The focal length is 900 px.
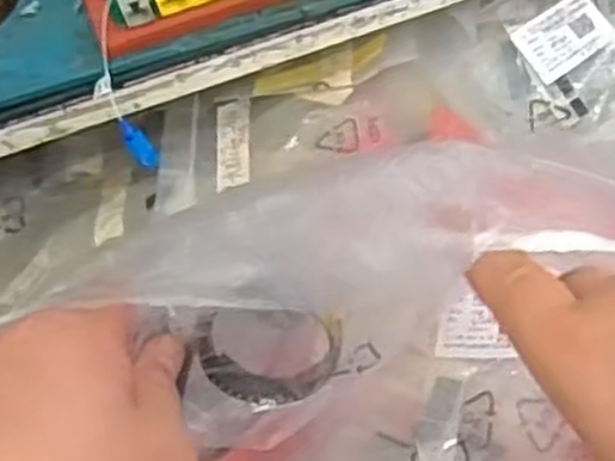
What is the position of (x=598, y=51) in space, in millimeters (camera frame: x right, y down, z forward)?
(167, -102, 492)

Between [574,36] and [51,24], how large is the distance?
0.283 meters

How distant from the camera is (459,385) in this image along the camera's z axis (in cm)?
39.6

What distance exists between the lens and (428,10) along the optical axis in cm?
49.2

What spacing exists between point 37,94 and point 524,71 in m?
0.262

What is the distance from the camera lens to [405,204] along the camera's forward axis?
285 mm

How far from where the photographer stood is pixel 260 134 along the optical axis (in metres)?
0.510

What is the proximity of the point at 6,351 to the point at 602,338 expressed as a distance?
6.81 inches

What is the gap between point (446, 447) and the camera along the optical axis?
379 millimetres

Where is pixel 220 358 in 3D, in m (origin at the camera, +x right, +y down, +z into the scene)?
(-0.031, 0.048, 0.362)

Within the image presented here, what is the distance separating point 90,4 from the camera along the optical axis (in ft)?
1.583

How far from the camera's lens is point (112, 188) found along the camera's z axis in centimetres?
55.9

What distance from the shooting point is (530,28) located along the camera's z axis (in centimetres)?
51.3

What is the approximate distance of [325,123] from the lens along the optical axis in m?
0.502

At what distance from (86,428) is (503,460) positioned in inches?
6.86

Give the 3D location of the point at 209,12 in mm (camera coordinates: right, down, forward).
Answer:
(-48, -112, 471)
